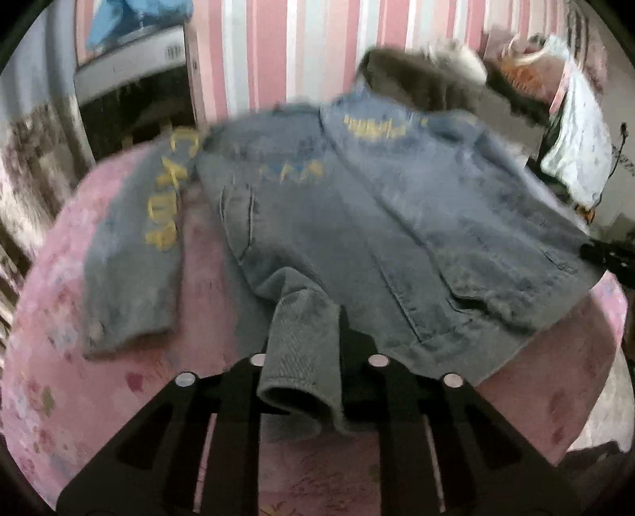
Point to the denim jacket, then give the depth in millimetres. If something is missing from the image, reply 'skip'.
<357, 222>, 229 mm
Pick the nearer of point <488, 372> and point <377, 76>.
Point <488, 372>.
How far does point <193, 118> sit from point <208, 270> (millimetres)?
~588 mm.
